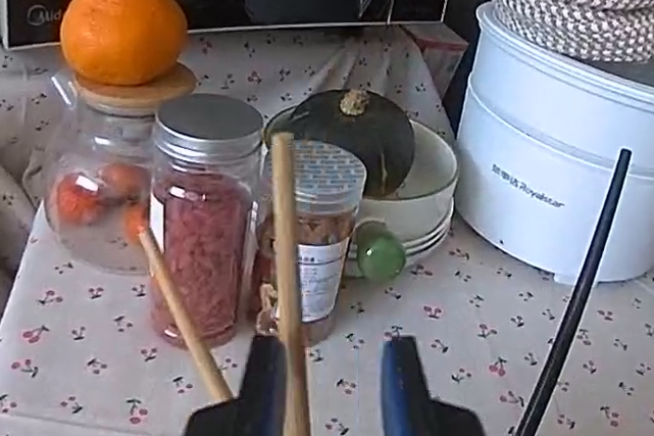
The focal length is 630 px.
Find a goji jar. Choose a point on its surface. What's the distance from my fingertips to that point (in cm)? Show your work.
Where the fingertips would meet: at (330, 362), depth ≈ 13.1 cm
Goji jar: at (208, 140), depth ≈ 30.5 cm
Ahead = object depth - fingertip depth = 30.5 - 13.1 = 17.4 cm
Right of the fingertips ≈ -6.0 cm
Down from the fingertips ≈ -6.3 cm
Straight-line distance = √(ahead² + right² + down²) = √(17.4² + (-6.0)² + (-6.3)²) = 19.5 cm
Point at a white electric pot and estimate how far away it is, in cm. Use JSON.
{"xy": [549, 120], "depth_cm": 43.4}
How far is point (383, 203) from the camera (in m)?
0.411
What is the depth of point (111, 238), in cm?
41.5
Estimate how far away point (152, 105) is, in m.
0.380
